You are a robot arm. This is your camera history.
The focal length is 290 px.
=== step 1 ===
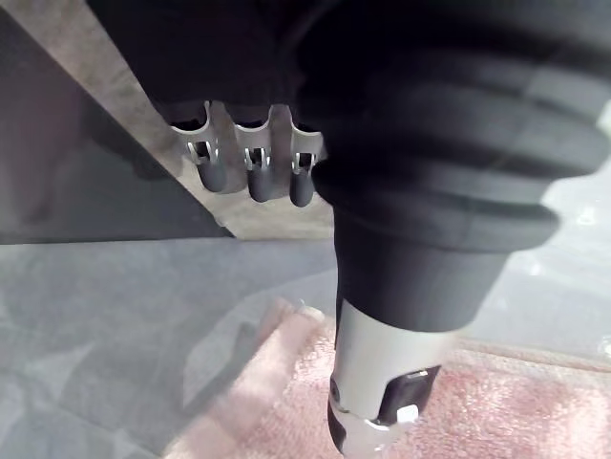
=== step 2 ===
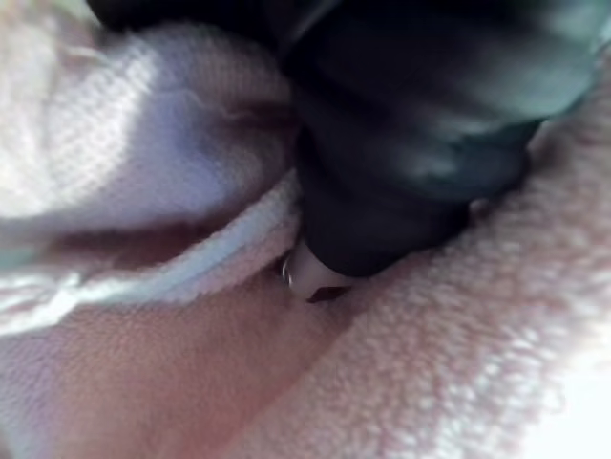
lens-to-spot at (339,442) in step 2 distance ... 8 cm.
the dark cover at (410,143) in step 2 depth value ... 6 cm.
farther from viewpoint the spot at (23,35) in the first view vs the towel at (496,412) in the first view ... The towel at (496,412) in the first view.
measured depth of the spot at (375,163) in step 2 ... 6 cm.
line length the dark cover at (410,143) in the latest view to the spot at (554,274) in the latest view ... 4 cm.
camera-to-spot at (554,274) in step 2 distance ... 6 cm.
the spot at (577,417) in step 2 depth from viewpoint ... 6 cm.
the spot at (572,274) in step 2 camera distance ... 6 cm.
